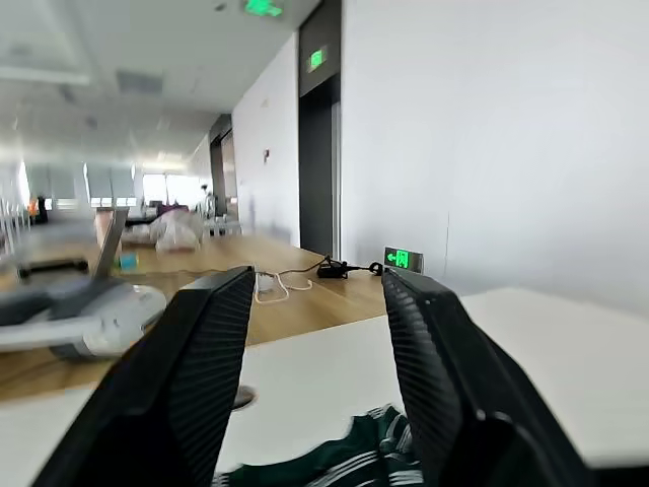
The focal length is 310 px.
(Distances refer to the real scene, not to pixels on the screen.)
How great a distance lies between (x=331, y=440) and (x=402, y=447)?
0.222 ft

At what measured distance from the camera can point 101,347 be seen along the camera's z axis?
0.442 m

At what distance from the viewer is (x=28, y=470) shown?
10.66 inches

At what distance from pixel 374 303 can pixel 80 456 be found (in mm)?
683

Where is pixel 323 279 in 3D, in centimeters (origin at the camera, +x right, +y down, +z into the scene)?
(-1.0, 5.9, 90.5)

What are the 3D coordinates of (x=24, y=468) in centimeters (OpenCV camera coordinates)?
(-27.9, 19.2, 27.3)

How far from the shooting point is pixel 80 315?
1.428 feet

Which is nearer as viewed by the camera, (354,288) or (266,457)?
(266,457)

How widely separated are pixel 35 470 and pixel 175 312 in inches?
14.06

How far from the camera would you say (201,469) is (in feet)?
0.212

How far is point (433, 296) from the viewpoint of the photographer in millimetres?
71

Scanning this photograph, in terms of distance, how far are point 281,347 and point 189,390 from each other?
1.491 feet

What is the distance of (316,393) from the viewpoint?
0.381 m

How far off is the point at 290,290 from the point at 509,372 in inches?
29.65

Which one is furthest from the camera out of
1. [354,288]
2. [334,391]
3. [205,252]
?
[205,252]

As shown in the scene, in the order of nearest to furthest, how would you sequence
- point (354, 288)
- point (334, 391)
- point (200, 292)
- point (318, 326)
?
1. point (200, 292)
2. point (334, 391)
3. point (318, 326)
4. point (354, 288)

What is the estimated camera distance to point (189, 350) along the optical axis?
6.1cm

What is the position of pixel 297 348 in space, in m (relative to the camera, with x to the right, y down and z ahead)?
(-0.048, 0.143, 0.493)

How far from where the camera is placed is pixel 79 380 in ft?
1.335

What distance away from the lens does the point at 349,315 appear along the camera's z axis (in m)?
0.644

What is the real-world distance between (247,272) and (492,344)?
0.068 meters

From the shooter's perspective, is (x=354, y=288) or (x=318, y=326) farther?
(x=354, y=288)
